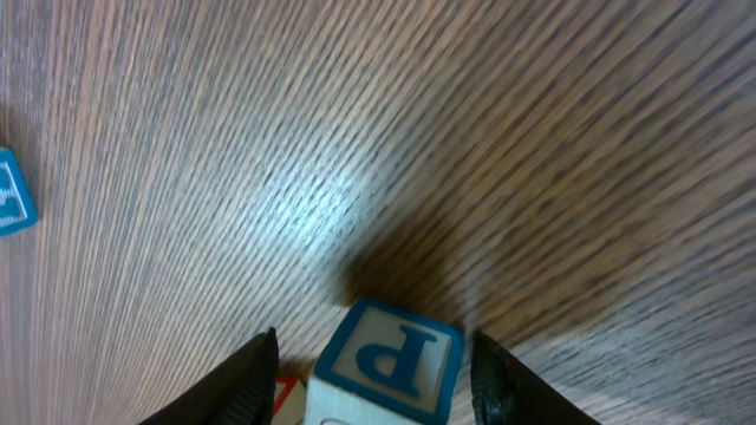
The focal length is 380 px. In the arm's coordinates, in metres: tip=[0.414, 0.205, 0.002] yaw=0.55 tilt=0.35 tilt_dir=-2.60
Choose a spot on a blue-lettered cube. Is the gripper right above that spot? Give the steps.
Blue-lettered cube: at (390, 361)
Going straight down, the gripper lands at: (373, 351)
Gap right in the image: about 0.006 m
Gap up in the image: about 0.006 m, ignoring height (the point only appears below the landing spot because of the viewpoint)
Image right, in the arm's axes = (cos(yaw), sin(yaw)) = (cos(0.55), sin(0.55)) = (0.853, 0.523)
Image up, in the arm's axes = (-sin(yaw), cos(yaw)) = (-0.523, 0.853)
Move = gap right * image right + gap up * image up = 0.006 * (0.853, 0.523) + 0.006 * (-0.523, 0.853) = (0.002, 0.008) m
Goal = tip + move = (0.414, 0.205) + (0.002, 0.008) = (0.416, 0.213) m
Distance to move = sqrt(0.002^2 + 0.008^2) = 0.008 m
Lined up (within 0.02 m)? 0.008 < 0.02, so yes
